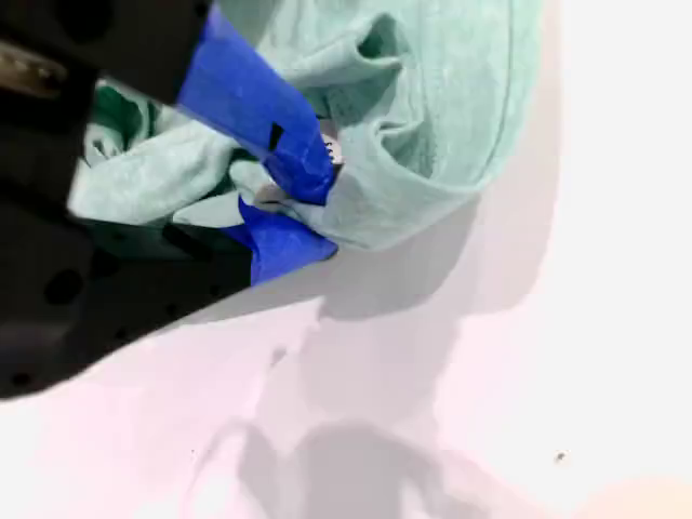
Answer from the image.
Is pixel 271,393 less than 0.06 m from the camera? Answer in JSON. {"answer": false}
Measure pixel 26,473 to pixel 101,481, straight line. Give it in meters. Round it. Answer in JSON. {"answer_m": 0.05}
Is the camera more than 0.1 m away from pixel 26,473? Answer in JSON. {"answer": true}
